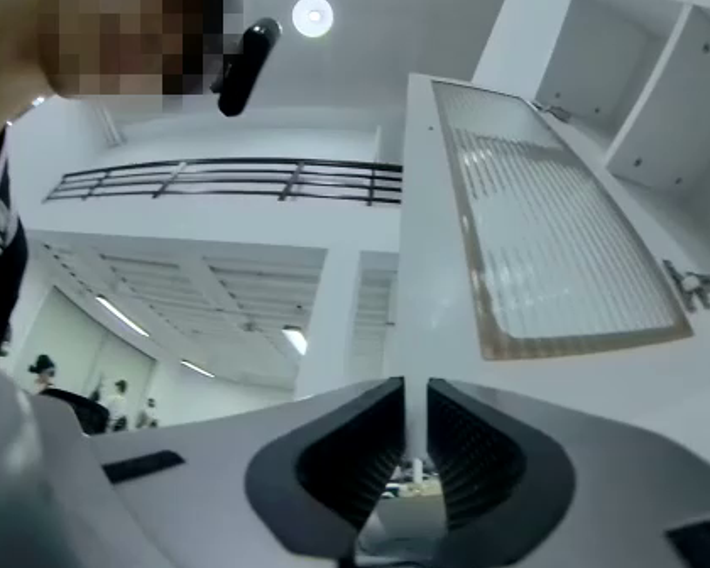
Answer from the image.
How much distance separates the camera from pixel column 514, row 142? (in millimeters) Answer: approx. 240 millimeters
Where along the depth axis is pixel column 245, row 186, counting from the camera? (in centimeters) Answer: approx. 255.8 centimeters
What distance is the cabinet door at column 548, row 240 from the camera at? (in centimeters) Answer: approx. 15.4 centimeters
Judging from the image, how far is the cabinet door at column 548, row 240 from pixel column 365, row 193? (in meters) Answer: approx. 2.595 meters
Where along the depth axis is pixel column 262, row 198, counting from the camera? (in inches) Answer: approx. 96.5 inches
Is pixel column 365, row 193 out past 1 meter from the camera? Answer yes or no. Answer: yes
